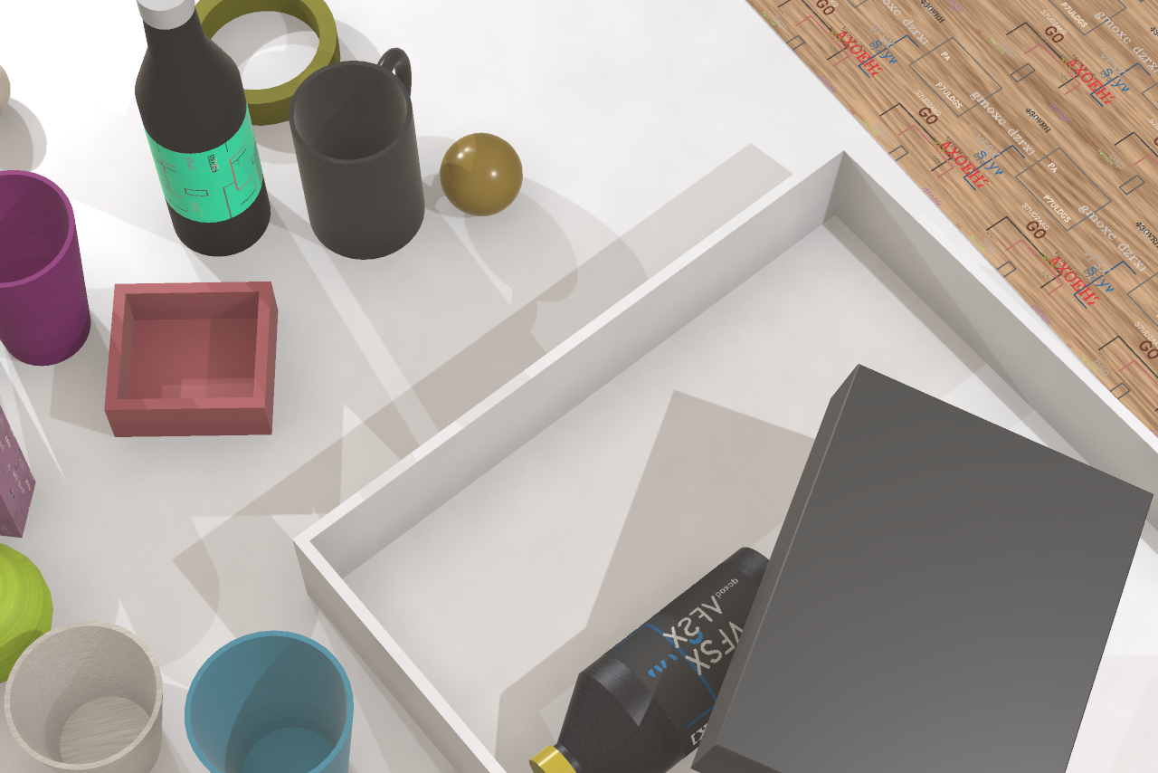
### Please tell me the depth of the box at <926, 599> as seen from the camera. Roughly is fine.
approximately 1.4 m

### What distance separates the bottle at <658, 680> from the camera? Roughly is fine.
approximately 1.4 m

### How far away does the ball at <481, 174> sit from the point where this was shot? Roughly is fine.
approximately 1.6 m

### Next, the distance between the box at <926, 599> and the ball at <481, 174>. Roughly is fine.
approximately 0.4 m

